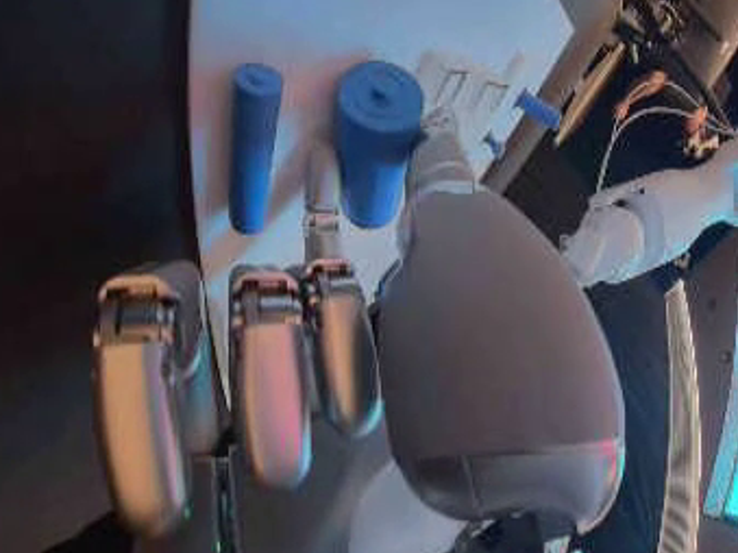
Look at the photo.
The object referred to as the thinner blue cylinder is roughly 0.048 m long.
